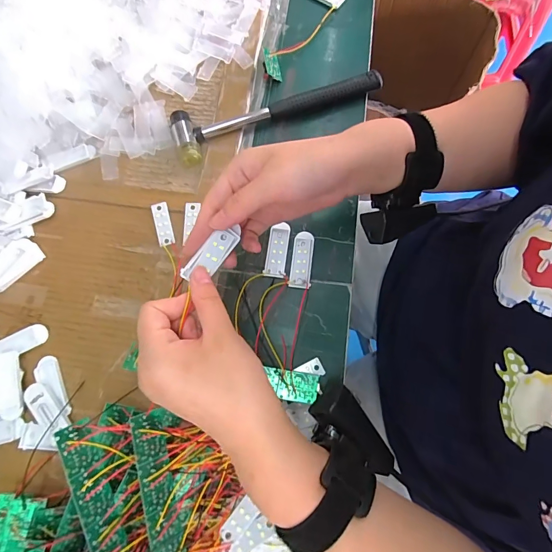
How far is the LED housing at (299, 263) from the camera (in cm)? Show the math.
Opposite edges: (305, 231), (298, 288)
True size across the line of sight ≈ 5.8 cm
Apparent size = √((305 - 298)² + (288 - 231)²) = 57 px
Focal length ≈ 360 px
Depth = focal length · true size / apparent size = 360 · 5.8 / 57 = 36.6 cm
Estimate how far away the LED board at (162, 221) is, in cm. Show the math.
Opposite edges: (158, 203), (167, 247)
True size across the line of sight ≈ 4.7 cm
Apparent size = √((167 - 158)² + (247 - 203)²) = 45 px
Depth = focal length · true size / apparent size = 360 · 4.7 / 45 = 37.6 cm
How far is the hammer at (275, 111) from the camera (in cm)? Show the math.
Opposite edges: (170, 131), (381, 88)
True size across the line of sight ≈ 24.2 cm
Apparent size = √((381 - 170)² + (131 - 88)²) = 215 px
Depth = focal length · true size / apparent size = 360 · 24.2 / 215 = 40.5 cm
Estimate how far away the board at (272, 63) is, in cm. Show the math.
Opposite edges: (267, 48), (275, 81)
True size across the line of sight ≈ 3.9 cm
Apparent size = √((275 - 267)² + (81 - 48)²) = 34 px
Depth = focal length · true size / apparent size = 360 · 3.9 / 34 = 41.3 cm
